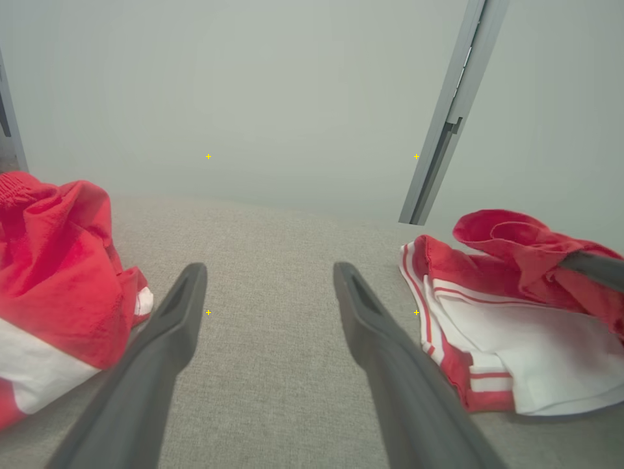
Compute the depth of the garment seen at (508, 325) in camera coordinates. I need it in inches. About 10.7in
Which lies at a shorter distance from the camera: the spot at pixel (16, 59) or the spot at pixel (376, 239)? The spot at pixel (376, 239)
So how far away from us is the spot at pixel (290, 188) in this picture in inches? About 30.2in
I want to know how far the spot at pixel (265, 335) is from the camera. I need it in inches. About 9.6in
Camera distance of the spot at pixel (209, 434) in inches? About 7.0in
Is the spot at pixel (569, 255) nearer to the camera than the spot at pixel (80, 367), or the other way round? The spot at pixel (80, 367)
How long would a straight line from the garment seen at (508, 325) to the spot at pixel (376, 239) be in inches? About 7.2in
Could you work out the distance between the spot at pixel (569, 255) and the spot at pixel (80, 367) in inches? About 13.1in
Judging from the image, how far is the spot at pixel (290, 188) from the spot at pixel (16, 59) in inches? About 26.1in
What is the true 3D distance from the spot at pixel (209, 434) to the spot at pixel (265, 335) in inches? About 3.2in
